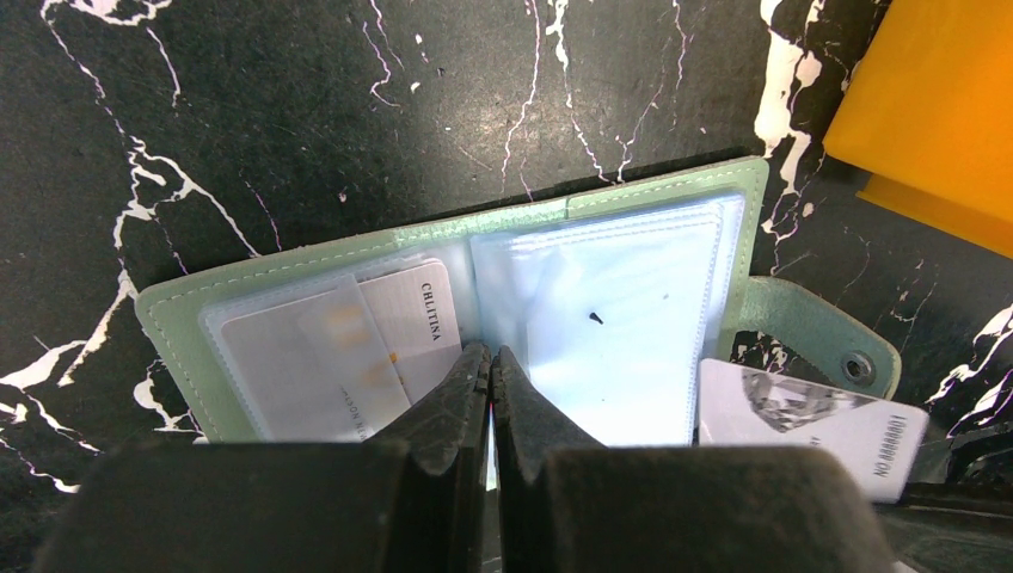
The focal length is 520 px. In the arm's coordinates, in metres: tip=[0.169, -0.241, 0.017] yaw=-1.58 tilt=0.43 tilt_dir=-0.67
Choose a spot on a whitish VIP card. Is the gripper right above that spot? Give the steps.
Whitish VIP card: at (765, 408)
Going straight down, the gripper lands at: (486, 347)
Gap right in the image ≈ 0.074 m
Gap up in the image ≈ -0.013 m
Image right, in the arm's axes = (cos(yaw), sin(yaw)) = (cos(-1.58), sin(-1.58)) = (-0.009, -1.000)
Image up, in the arm's axes = (-sin(yaw), cos(yaw)) = (1.000, -0.009)
Move = gap right × image right + gap up × image up = 0.074 × (-0.009, -1.000) + (-0.013) × (1.000, -0.009) = (-0.014, -0.074) m
Goal = tip + move = (0.169, -0.241) + (-0.014, -0.074) = (0.155, -0.315) m
Length of the move = √((-0.014)² + (-0.074)²) = 0.075 m
Lined up (within 0.02 m)? 0.075 ≥ 0.02, so no
